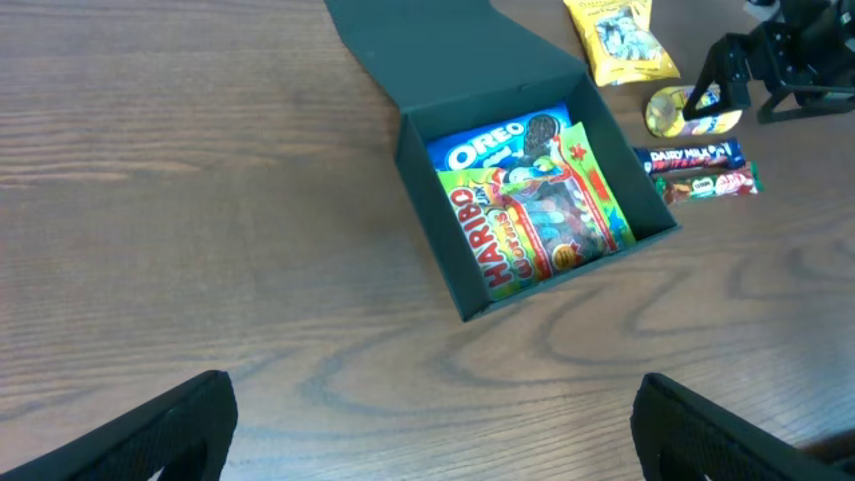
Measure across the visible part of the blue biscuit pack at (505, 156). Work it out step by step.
Physical span ≈ 6.0 cm
Edge pixels: (495, 123), (512, 179)
Span in pixels = √((512 - 495)² + (179 - 123)²) = 59 px
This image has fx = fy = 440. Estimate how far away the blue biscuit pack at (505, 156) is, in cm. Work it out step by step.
Depth = focal length × physical span / span in pixels = 440 × 6.0 / 59 = 44.7 cm
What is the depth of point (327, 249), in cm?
40.4
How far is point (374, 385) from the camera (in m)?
0.371
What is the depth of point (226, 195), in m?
0.404
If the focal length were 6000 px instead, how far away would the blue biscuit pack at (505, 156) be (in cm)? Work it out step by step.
Depth = focal length × physical span / span in pixels = 6000 × 6.0 / 59 = 610.2 cm
